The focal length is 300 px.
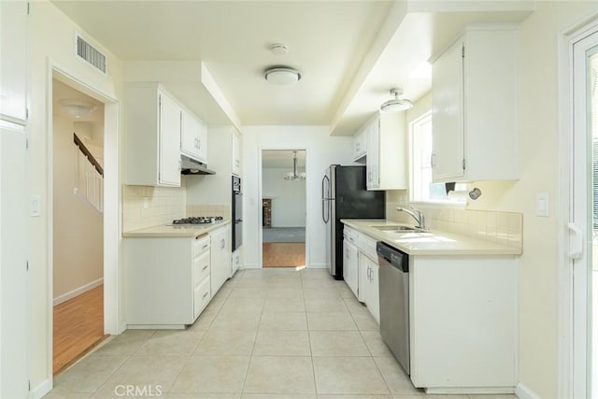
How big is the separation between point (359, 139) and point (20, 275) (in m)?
4.18

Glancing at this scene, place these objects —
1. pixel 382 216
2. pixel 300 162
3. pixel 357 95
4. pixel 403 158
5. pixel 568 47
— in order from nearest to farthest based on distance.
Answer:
pixel 568 47
pixel 357 95
pixel 403 158
pixel 382 216
pixel 300 162

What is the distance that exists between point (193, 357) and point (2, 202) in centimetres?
157

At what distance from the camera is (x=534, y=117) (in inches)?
68.7

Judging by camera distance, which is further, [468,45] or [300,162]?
[300,162]

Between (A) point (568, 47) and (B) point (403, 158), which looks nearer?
(A) point (568, 47)

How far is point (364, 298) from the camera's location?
10.6 ft

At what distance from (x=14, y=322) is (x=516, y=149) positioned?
3.04 meters

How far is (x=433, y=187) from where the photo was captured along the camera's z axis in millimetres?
3303

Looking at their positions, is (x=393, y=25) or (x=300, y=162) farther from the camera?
(x=300, y=162)

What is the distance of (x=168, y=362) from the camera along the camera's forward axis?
2242 mm

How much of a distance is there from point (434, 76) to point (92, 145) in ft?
14.8

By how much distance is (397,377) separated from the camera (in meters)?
2.01

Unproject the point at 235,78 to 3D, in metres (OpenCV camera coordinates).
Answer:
(-0.67, -1.29, 3.22)

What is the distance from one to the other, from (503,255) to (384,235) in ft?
2.80

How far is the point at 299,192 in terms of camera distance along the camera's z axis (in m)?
12.7

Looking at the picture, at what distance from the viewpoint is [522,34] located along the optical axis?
6.03 ft

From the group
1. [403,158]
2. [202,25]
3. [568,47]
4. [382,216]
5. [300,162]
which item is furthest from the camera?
[300,162]

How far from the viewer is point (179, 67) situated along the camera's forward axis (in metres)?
2.83

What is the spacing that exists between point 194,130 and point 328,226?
8.49 feet

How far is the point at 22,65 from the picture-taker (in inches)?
66.2

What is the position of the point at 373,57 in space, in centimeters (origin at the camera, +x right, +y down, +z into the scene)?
(61, -116, 247)

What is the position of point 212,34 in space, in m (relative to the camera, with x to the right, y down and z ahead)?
(-0.67, -1.29, 2.36)
